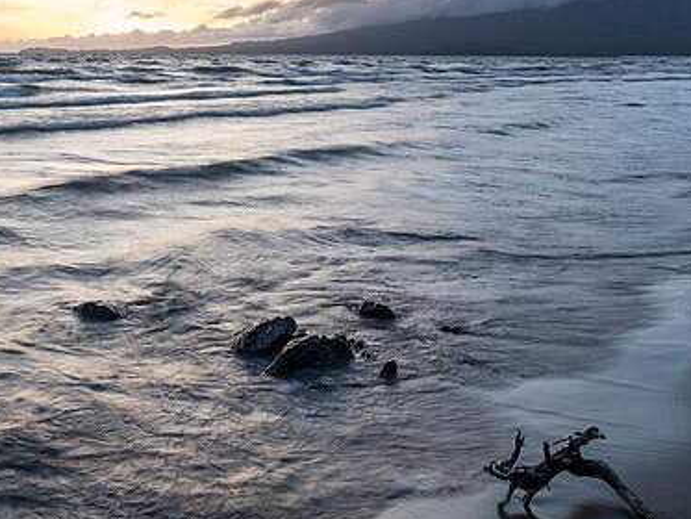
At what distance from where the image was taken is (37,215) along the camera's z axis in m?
11.0

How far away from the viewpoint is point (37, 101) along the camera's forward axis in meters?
32.9

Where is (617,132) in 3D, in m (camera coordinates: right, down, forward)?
(7.56, -3.56, 22.33)

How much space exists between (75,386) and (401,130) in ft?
61.9

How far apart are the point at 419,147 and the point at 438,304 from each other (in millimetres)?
12625

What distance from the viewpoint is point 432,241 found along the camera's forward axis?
9595 millimetres

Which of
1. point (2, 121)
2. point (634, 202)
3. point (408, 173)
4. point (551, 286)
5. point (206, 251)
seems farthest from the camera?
point (2, 121)

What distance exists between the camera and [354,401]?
5.11 metres

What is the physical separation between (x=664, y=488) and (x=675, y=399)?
126cm

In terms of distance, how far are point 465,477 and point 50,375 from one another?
3.03m

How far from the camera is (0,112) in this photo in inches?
1112

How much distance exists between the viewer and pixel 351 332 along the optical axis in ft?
21.1

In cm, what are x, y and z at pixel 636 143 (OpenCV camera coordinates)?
(710, -286, 1965)

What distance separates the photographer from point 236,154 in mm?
17675

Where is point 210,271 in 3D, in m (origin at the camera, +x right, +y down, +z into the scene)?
(-1.42, 0.12, 8.32)

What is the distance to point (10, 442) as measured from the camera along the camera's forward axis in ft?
14.8

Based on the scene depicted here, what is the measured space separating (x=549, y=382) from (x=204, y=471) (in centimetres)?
240

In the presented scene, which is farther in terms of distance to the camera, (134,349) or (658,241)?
(658,241)

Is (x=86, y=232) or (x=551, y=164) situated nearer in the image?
(x=86, y=232)

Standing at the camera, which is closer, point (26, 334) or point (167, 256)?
point (26, 334)

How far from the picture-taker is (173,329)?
258 inches

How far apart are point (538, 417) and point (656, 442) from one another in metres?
0.67

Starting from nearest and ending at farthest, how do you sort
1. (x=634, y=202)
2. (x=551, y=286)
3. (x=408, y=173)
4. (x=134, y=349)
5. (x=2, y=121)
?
(x=134, y=349)
(x=551, y=286)
(x=634, y=202)
(x=408, y=173)
(x=2, y=121)
